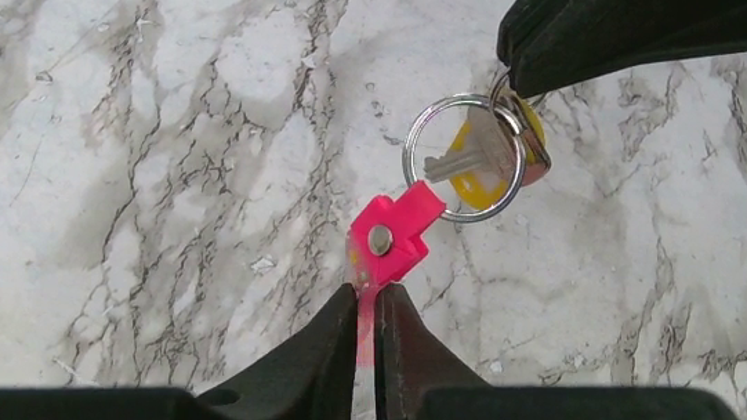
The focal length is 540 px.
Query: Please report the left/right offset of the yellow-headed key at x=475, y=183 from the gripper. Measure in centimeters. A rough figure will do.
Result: 3 centimeters right
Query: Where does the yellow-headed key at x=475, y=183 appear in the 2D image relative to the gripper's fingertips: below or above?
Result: above
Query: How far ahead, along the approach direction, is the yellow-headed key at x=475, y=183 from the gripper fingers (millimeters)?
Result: 17 millimeters
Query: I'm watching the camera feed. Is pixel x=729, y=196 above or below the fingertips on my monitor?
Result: above
